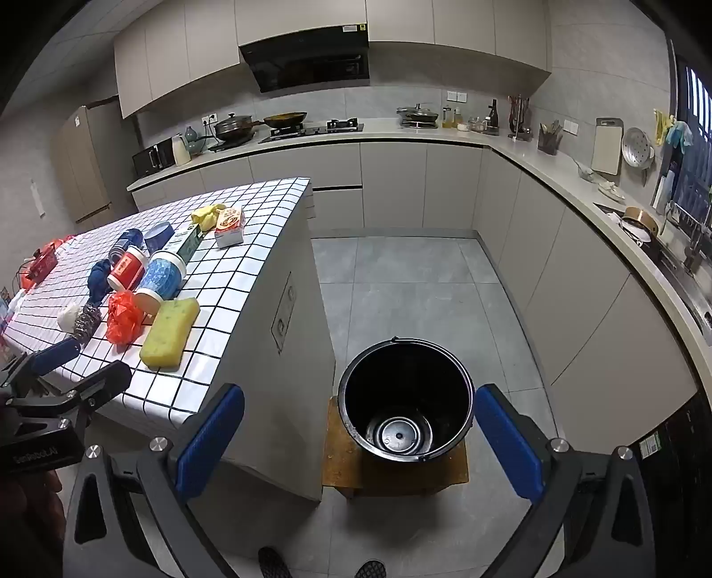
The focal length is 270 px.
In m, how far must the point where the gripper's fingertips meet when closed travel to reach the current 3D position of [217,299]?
0.292

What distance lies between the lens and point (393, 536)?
2.317 ft

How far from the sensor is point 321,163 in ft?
5.238

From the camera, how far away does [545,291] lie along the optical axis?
103.8 cm

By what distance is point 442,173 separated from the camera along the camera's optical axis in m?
1.596

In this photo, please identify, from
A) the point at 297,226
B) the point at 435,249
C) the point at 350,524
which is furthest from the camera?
the point at 435,249

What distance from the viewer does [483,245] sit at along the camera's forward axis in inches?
71.49

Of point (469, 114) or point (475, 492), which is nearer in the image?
point (475, 492)

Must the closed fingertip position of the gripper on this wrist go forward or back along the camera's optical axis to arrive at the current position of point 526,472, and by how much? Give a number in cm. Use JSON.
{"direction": "back", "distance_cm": 7.0}

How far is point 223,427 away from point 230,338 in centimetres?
23.9

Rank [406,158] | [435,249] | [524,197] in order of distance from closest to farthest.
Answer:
[524,197], [406,158], [435,249]

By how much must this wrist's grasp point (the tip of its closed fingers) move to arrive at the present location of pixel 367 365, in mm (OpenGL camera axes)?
(19, -75, -385)

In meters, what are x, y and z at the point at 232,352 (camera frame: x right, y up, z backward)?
(-0.154, -0.057, -0.311)

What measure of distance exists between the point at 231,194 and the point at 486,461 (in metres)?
1.291

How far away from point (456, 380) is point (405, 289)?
1155 mm

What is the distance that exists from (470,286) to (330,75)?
184.8 cm

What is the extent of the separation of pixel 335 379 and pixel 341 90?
204.5cm

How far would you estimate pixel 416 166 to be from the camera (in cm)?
158.2

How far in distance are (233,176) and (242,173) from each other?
2.88 inches

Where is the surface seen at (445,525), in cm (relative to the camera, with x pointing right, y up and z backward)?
(31.9, -79.0, -71.5)

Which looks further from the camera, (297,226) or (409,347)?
(297,226)

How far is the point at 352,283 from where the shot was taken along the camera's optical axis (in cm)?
166.6

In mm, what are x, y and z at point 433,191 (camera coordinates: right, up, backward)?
(522, 788, -1705)

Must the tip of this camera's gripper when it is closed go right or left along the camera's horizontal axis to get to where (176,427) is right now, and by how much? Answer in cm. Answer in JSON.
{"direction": "left", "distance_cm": 19.3}

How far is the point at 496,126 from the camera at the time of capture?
1.532 m

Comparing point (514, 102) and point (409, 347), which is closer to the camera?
point (409, 347)

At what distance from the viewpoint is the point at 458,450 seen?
22.41 inches
